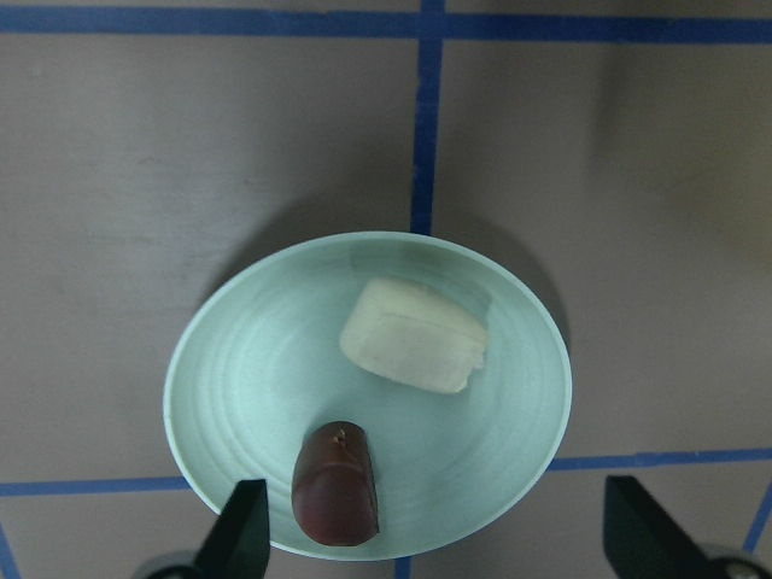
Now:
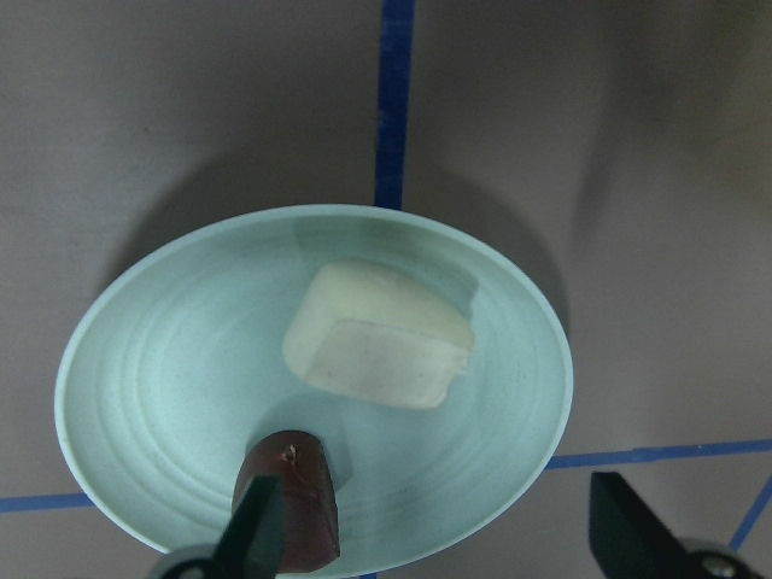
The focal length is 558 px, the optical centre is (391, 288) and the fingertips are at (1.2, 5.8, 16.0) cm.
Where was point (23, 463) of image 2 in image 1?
[126, 448]
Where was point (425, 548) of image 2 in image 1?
[452, 534]
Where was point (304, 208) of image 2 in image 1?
[358, 234]
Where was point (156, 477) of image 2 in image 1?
[230, 460]
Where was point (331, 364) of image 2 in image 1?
[377, 350]
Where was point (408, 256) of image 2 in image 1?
[436, 275]
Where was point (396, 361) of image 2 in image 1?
[426, 350]
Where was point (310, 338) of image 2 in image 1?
[361, 329]
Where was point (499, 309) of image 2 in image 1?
[509, 319]
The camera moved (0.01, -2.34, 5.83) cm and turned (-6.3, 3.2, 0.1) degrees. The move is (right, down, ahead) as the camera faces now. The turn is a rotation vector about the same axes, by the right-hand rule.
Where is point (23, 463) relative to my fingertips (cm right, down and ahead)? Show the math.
Same point in image 1: (126, 448)
Lens distortion: small
Corrected for the turn = (126, 448) rotated by (6.3, -3.2, -0.1) degrees = (94, 387)
Shift in y = 387 − 463 = -76 px
Pixels from centre = 387 − 288 = 99 px
Depth = (focal length × move down − pixels from centre × move ahead) / shift = (558 × (-2.34) − 99 × 5.83) / (-76) = (-1305.72 − 577.17) / (-76) = -1882.89 / (-76) = 24.8 cm
Right of the camera = (x − centre x) × depth / focal length = (23 − 391) × 24.8 / 558 = -16.4 cm
Down from the camera = (y − centre y) × depth / focal length = (463 − 288) × 24.8 / 558 = 7.8 cm
From the fingertips = (right, down, depth) − fingertips = (-16.4, 7.8, 24.8) − (1.2, 5.8, 16.0) = (-17.6, 2.0, 8.8) cm
Is that point where the fingertips would close? no
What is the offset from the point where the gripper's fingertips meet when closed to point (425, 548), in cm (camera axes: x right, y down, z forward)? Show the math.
Same point in image 1: (452, 534)
Lens distortion: small
Corrected for the turn = (452, 534) rotated by (6.3, -3.2, -0.1) degrees = (419, 463)
Shift in y = 463 − 548 = -85 px
Pixels from centre = 463 − 288 = 175 px
Depth = (focal length × move down − pixels from centre × move ahead) / shift = (558 × (-2.34) − 175 × 5.83) / (-85) = (-1305.72 − 1020.25) / (-85) = -2325.97 / (-85) = 27.4 cm
Right of the camera = (x − centre x) × depth / focal length = (425 − 391) × 27.4 / 558 = 1.7 cm
Down from the camera = (y − centre y) × depth / focal length = (548 − 288) × 27.4 / 558 = 12.8 cm
From the fingertips = (right, down, depth) − fingertips = (1.7, 12.8, 27.4) − (1.2, 5.8, 16.0) = (0.5, 7.0, 11.4) cm
Is that point where the fingertips would close? no
